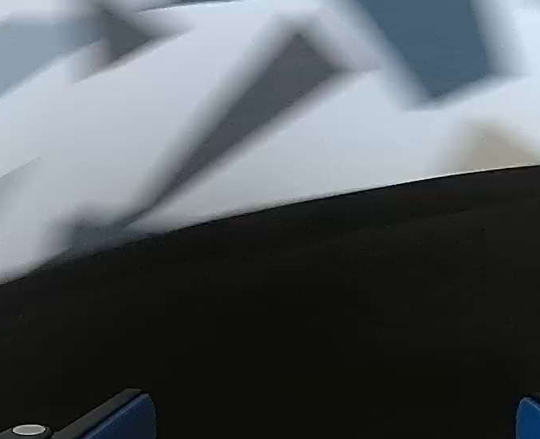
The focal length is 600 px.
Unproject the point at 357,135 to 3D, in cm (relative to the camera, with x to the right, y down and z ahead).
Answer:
(4.0, -3.9, 27.5)

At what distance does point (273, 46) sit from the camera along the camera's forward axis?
31.6 cm

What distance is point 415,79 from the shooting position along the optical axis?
291mm

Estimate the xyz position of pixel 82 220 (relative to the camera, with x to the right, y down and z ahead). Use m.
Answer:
(-0.088, 0.000, 0.270)

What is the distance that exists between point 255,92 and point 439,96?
92mm

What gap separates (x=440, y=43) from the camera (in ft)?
0.997

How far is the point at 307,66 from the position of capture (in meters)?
0.304

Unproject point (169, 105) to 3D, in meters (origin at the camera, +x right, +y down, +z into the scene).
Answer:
(-0.052, -0.058, 0.302)

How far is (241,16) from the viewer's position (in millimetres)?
334

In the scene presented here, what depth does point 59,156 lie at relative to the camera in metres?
0.295

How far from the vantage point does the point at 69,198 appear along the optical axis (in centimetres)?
27.8

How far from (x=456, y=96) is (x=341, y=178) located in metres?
0.076

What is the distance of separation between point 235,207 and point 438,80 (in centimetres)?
12.1

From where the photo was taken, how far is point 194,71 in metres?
0.313

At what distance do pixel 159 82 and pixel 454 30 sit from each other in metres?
0.162

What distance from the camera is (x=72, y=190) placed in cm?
28.1
